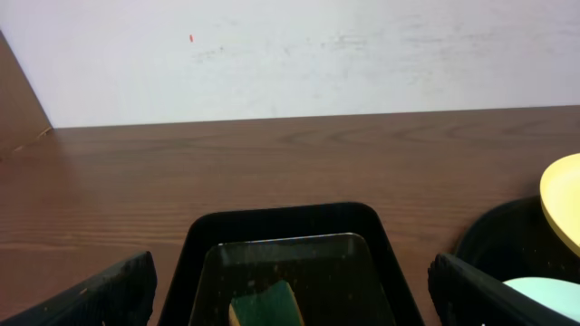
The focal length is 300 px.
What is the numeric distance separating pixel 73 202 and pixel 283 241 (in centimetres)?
31.7

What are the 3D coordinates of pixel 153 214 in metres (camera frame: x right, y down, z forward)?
(-0.181, 0.065, 0.383)

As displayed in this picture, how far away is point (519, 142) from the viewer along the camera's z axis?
47.9cm

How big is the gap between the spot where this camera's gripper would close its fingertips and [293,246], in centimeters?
23.0

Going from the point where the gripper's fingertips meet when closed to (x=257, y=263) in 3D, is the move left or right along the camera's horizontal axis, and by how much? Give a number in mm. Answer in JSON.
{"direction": "left", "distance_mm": 34}

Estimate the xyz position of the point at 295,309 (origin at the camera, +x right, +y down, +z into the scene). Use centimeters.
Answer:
(0.3, 11.6, 23.4)

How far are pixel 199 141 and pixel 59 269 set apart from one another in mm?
295

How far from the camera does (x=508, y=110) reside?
58.7 cm

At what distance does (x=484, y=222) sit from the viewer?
0.308 m

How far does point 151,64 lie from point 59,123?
26.9cm

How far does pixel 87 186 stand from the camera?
448 millimetres

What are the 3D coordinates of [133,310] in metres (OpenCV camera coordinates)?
(-0.046, 0.043, 0.085)

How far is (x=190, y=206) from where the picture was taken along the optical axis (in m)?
0.391

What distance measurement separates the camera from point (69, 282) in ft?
0.978

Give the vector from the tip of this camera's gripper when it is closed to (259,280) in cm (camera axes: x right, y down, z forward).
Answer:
(-3.1, 7.9, 19.0)

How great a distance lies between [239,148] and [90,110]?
0.360 metres

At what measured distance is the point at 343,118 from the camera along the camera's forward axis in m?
0.601

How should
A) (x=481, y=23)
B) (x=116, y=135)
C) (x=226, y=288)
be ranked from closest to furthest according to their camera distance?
(x=226, y=288) → (x=481, y=23) → (x=116, y=135)

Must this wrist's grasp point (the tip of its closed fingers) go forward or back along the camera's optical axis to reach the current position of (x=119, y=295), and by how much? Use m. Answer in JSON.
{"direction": "back", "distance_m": 0.018}

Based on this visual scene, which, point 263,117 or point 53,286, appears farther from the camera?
point 263,117

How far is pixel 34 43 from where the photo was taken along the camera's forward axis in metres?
0.549

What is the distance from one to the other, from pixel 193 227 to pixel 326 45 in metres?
0.407

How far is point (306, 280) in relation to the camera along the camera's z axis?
28.2 centimetres

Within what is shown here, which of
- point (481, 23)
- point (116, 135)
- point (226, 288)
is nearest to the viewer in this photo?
point (226, 288)

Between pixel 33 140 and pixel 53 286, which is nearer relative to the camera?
pixel 53 286

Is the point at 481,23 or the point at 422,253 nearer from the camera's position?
the point at 422,253

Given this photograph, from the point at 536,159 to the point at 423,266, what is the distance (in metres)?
0.297
